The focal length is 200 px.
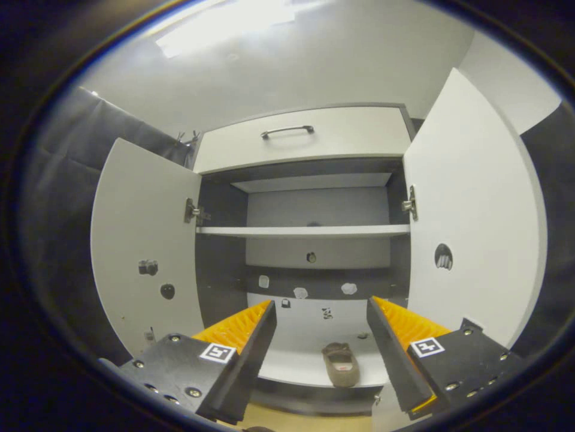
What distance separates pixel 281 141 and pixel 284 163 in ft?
0.198

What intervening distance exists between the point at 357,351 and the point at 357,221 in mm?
519

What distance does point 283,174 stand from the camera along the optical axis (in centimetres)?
46.1

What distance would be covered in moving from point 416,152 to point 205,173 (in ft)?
1.520

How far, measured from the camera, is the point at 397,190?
41.0cm

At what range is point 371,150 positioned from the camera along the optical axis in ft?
1.046

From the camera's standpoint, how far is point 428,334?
0.214 feet

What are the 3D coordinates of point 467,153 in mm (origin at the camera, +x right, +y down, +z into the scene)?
(162, -69, 110)

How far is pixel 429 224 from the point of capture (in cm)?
21.6

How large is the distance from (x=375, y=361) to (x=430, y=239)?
0.511 metres

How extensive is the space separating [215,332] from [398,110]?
0.524 meters

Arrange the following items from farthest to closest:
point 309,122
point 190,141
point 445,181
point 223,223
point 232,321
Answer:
point 190,141 > point 223,223 > point 309,122 > point 445,181 > point 232,321

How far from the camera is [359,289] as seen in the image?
0.557 metres

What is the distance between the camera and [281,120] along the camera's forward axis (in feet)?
1.349

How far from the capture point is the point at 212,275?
19.53 inches

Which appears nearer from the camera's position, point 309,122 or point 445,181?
point 445,181

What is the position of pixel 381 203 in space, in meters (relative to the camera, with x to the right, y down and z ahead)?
(0.305, -0.050, 0.573)

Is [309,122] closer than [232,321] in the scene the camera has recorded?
No

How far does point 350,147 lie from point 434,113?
7.53 inches

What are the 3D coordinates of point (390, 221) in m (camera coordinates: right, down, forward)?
(0.317, 0.019, 0.537)

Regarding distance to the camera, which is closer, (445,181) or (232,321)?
(232,321)

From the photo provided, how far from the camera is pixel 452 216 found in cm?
15.2

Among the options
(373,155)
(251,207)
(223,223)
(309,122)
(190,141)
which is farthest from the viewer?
(190,141)
